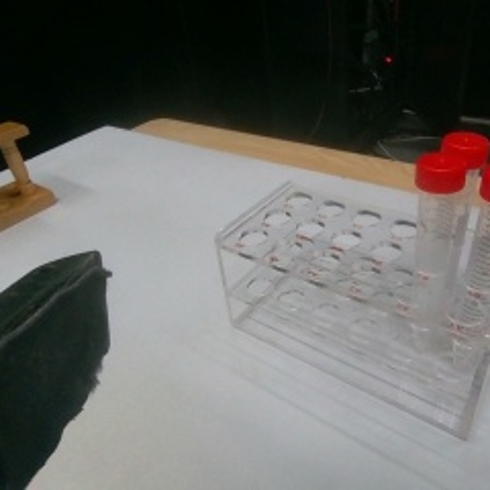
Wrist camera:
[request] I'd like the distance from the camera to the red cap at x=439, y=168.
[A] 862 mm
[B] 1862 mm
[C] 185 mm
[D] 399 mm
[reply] [C]
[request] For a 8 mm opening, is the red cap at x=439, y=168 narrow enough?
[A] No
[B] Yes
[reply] [A]
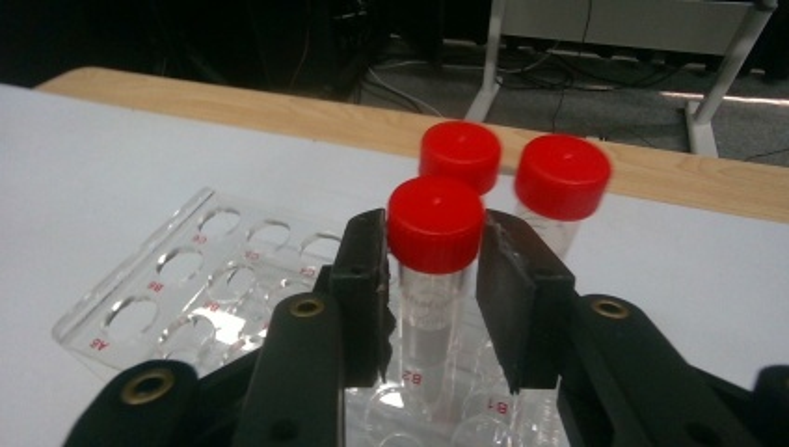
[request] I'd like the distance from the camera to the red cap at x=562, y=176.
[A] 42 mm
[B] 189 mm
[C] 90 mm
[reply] [C]
